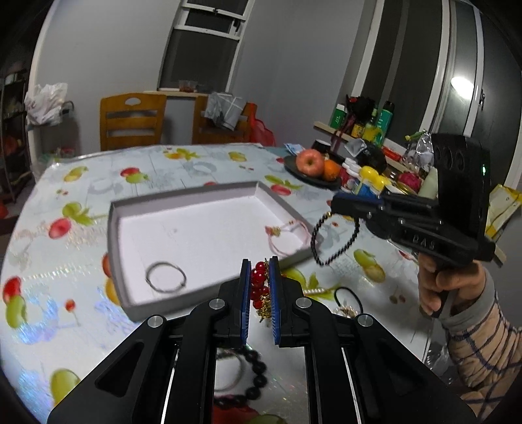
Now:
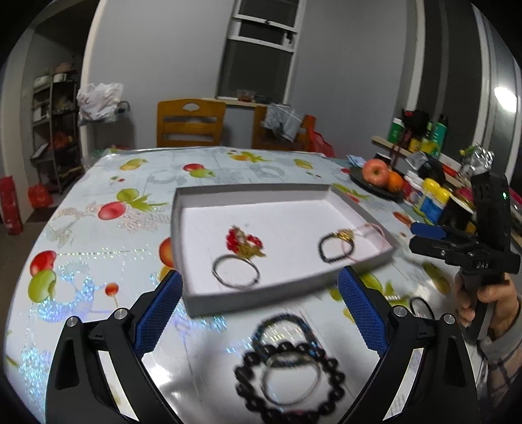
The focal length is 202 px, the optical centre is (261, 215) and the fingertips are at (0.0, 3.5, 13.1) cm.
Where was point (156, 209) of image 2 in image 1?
[96, 222]
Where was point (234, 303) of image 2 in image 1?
[163, 307]
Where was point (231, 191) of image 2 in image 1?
[161, 198]
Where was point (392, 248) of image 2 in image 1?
[316, 241]
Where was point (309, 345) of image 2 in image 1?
[231, 340]
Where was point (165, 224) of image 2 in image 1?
[105, 238]
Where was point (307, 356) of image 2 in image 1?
[228, 350]
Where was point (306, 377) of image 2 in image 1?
[231, 368]
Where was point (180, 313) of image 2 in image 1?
[125, 320]
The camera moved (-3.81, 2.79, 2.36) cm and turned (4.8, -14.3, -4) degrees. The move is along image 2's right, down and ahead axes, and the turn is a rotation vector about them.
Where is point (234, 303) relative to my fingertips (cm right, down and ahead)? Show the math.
In image 1: (163, 307)
Lens distortion: too large to triangulate
Depth ≈ 16.1 cm
Right of the camera ≈ -2.3 cm
Down from the camera ≈ 7.5 cm
Offset = (right, down, depth) - fingertips = (-2.3, 7.5, 16.1) - (0.0, 3.5, 13.1) = (-2.3, 4.0, 3.0) cm
Between the fingers? no
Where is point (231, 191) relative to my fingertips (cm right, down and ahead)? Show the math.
In image 1: (161, 198)
Lens distortion: too large to triangulate
Depth ≈ 31.7 cm
Right of the camera = (x - centre x) * depth / focal length = (231 - 261) * 31.7 / 202 = -4.7 cm
Down from the camera = (y - centre y) * depth / focal length = (191 - 215) * 31.7 / 202 = -3.8 cm
Offset = (right, down, depth) - fingertips = (-4.7, -3.8, 31.7) - (0.0, 3.5, 13.1) = (-4.7, -7.3, 18.6) cm
Between the fingers? no
